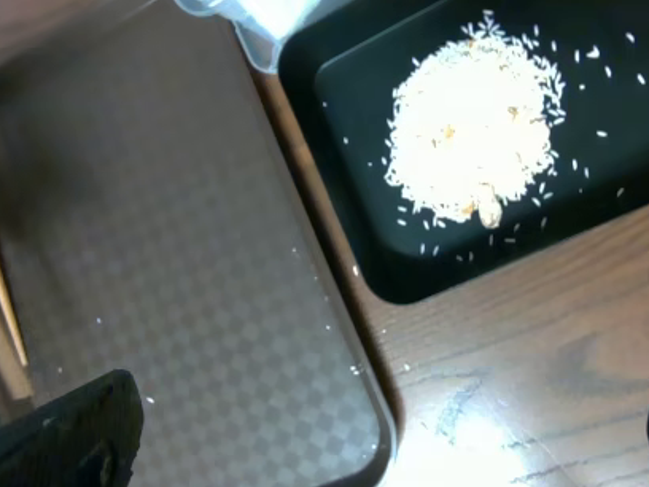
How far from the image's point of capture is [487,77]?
1.059 feet

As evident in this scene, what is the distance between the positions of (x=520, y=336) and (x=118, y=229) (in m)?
0.31

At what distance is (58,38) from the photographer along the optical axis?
43.7 centimetres

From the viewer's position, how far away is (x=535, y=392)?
321 mm

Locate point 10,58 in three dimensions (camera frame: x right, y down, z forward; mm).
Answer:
(-257, -153, 454)

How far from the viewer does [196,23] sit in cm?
39.5

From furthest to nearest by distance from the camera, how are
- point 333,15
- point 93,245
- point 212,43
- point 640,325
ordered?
point 93,245 > point 212,43 > point 333,15 > point 640,325

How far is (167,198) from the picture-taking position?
1.339ft

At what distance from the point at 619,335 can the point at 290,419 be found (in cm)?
23.2

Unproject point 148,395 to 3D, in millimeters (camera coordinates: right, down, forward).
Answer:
(-133, 117, 419)

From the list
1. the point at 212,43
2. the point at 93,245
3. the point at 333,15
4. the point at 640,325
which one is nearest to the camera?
the point at 640,325

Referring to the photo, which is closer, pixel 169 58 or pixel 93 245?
pixel 169 58

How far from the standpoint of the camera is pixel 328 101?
36.2cm

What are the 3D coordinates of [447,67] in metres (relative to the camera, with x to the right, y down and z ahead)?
(0.082, -0.116, 0.331)

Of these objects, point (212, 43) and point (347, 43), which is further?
point (212, 43)

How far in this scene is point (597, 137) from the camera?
30.1cm

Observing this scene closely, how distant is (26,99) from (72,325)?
0.620 feet

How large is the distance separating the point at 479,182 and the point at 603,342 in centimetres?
12.8

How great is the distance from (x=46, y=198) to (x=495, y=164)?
1.168 ft

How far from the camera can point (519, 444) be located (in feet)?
1.07

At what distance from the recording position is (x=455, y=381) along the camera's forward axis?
1.111 ft

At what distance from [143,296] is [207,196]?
9.4 cm

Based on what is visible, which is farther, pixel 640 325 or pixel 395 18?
pixel 395 18
